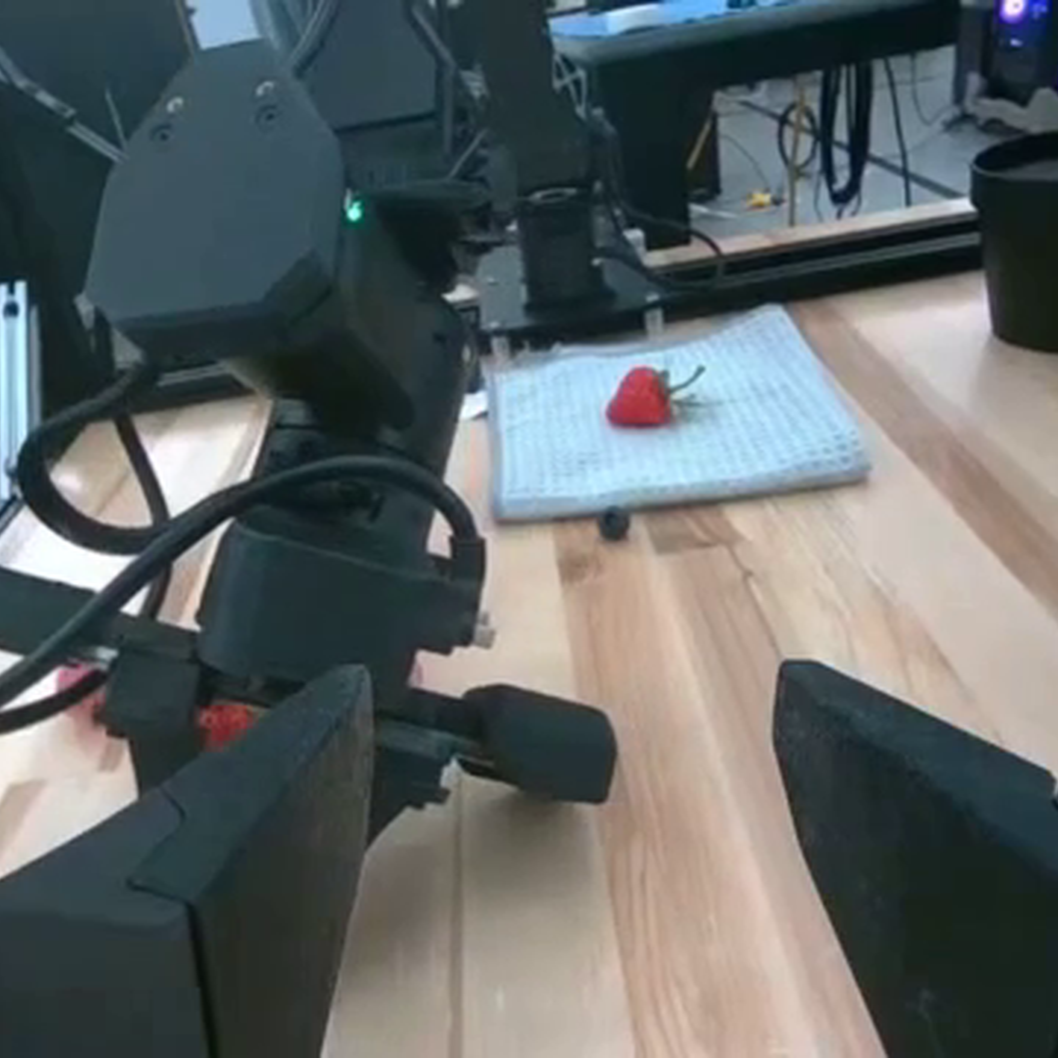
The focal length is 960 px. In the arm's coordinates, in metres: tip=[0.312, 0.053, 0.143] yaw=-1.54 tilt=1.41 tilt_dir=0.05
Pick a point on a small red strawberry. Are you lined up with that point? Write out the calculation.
Small red strawberry: pixel (642, 398)
Spot straight below the gripper: below the picture
Gap right in the picture ≈ 0.056 m
Gap up in the picture ≈ 0.390 m
Picture right, in the arm's axes = (cos(yaw), sin(yaw)) = (cos(-1.54), sin(-1.54)) = (0.031, -1.000)
Picture up, in the arm's axes = (-sin(yaw), cos(yaw)) = (1.000, 0.031)
Move = gap right × picture right + gap up × picture up = 0.056 × (0.031, -1.000) + 0.390 × (1.000, 0.031) = (0.392, -0.044) m
Goal = tip + move = (0.312, 0.053) + (0.392, -0.044) = (0.704, 0.009) m
Distance to move = √(0.392² + (-0.044)²) = 0.394 m
Lined up (within 0.02 m)? 0.394 ≥ 0.02, so no
